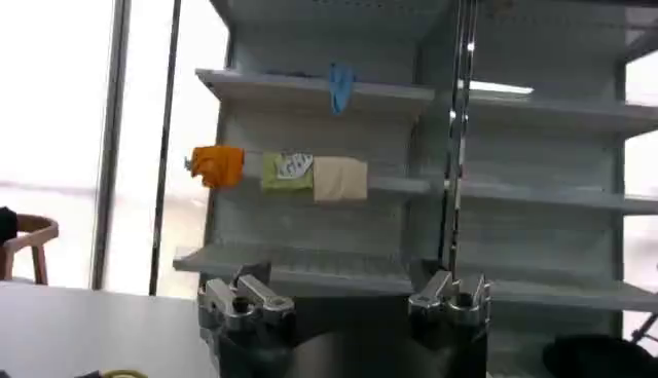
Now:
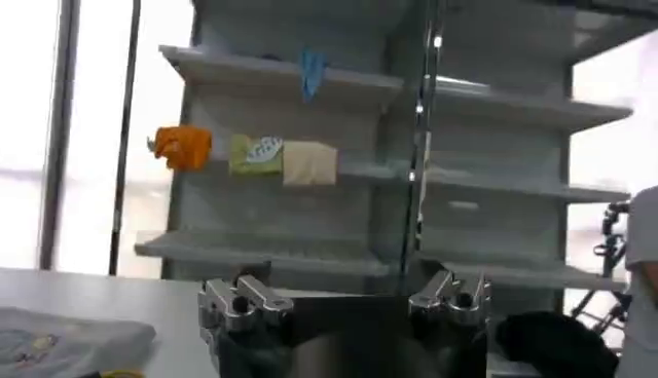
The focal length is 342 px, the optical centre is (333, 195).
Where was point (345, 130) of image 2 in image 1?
[377, 143]
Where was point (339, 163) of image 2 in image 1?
[370, 178]
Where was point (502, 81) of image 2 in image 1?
[543, 87]
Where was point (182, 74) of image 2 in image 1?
[217, 94]
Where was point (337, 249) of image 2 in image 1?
[370, 264]
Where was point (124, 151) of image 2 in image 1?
[164, 169]
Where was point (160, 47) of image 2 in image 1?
[197, 71]
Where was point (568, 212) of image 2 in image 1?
[623, 224]
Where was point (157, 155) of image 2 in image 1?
[193, 173]
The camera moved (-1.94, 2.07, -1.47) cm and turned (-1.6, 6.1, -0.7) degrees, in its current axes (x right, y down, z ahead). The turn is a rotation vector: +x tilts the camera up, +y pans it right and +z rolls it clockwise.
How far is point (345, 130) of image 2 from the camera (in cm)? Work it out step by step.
Same point in image 1: (377, 143)
Lens distortion: small
Without the rotation = (377, 143) rotated by (1.6, -6.1, 0.7) degrees = (341, 134)
Shift in x = 341 - 345 = -4 px, too small to triangulate
Depth ≈ 161.9 cm
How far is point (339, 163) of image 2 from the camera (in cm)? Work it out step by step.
Same point in image 1: (370, 178)
Lens distortion: small
Without the rotation = (370, 178) rotated by (1.6, -6.1, 0.7) degrees = (334, 169)
Shift in y = 169 - 163 = 6 px, too small to triangulate
Depth ≈ 124.2 cm
